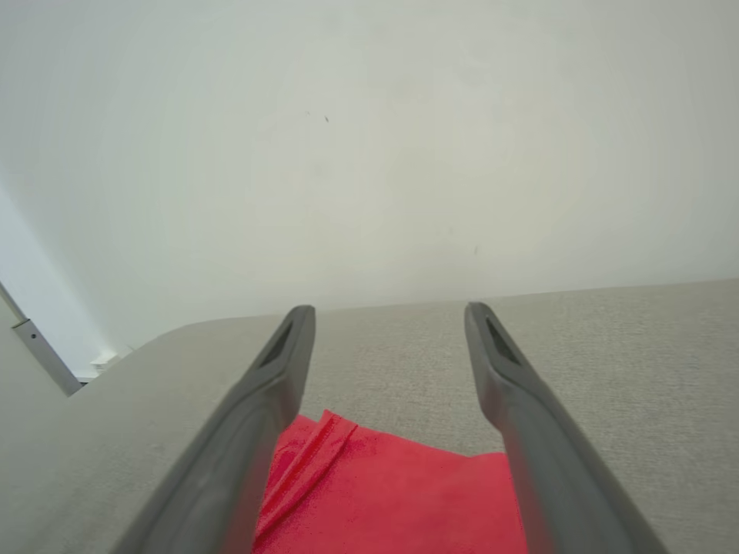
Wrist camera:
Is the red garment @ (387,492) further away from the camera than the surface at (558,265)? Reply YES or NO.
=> NO.
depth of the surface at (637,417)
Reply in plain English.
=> Measured from the camera, the surface at (637,417) is 21.5 centimetres away.
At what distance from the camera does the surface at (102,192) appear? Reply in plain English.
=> The z-distance from the camera to the surface at (102,192) is 86.7 centimetres.
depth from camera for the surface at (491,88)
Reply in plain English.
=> The camera depth at the surface at (491,88) is 50.1 centimetres.
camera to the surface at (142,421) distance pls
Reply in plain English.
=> Measured from the camera, the surface at (142,421) is 40.9 centimetres away.
